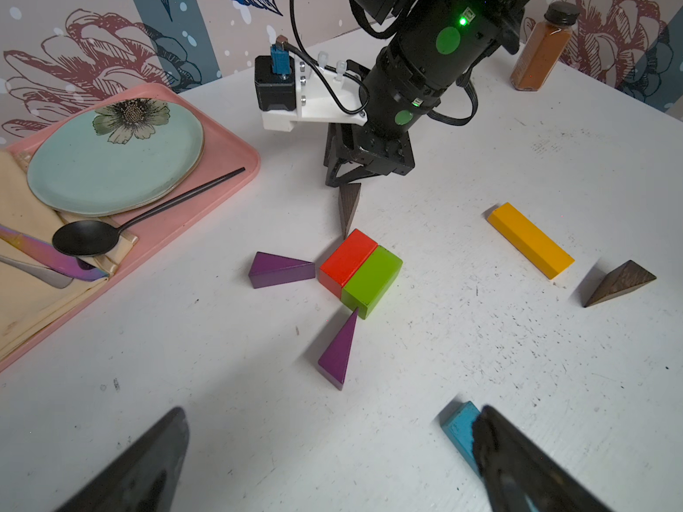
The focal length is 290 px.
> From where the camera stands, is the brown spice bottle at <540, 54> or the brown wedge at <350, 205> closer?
The brown wedge.
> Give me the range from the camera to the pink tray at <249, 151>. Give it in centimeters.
38.8 centimeters.
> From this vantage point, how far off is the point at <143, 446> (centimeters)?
7.5 centimeters.
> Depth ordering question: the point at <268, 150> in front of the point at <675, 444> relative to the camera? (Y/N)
N.
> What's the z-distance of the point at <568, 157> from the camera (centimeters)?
43.0 centimeters.
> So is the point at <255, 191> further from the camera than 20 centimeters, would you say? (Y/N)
Y.
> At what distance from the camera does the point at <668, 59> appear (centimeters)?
51.4 centimeters.
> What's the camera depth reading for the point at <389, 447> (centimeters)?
23.9 centimeters.
